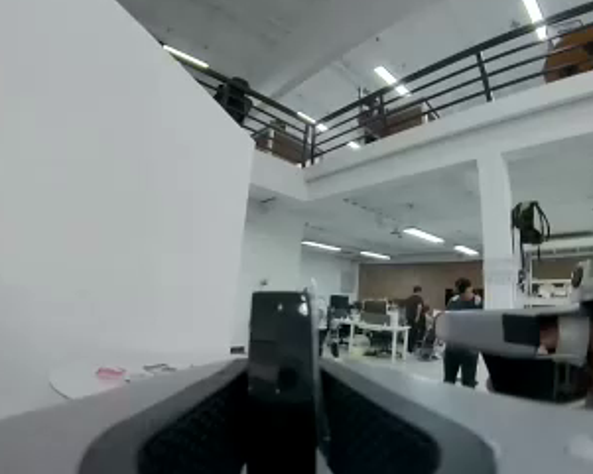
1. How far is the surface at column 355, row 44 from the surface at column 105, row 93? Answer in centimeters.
Just about 430.9 cm.
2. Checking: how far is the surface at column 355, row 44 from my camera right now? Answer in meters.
I'd estimate 4.249 m.
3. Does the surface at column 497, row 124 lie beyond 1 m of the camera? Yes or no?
Yes.
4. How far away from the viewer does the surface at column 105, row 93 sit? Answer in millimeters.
Depth: 1247 mm.
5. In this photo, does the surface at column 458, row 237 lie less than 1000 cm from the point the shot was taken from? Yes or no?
Yes.
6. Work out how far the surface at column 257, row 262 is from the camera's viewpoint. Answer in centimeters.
About 512.7 cm.
